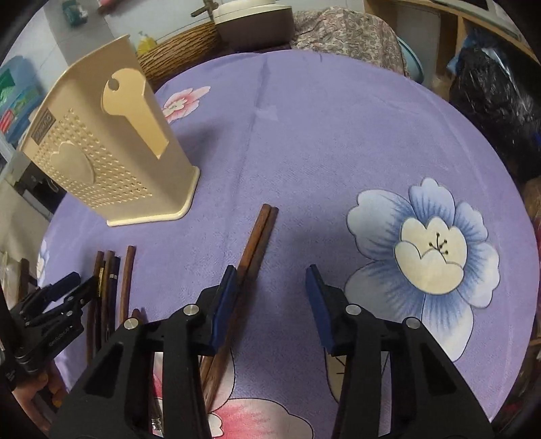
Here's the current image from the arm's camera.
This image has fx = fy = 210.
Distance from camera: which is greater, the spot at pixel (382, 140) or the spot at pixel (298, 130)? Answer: The spot at pixel (298, 130)
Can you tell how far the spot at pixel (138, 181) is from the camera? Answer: Around 0.13 m
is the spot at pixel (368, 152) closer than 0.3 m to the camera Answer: Yes
